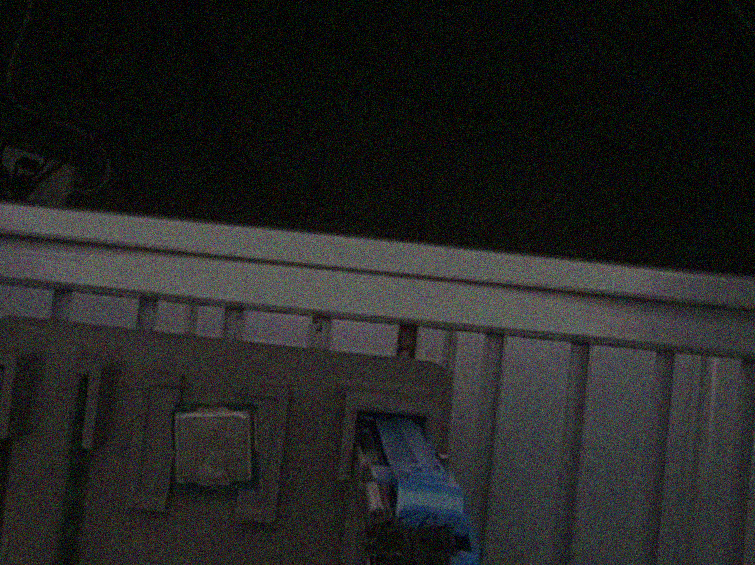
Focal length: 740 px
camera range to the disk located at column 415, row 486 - 184 millimeters
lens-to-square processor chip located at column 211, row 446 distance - 313 millimeters
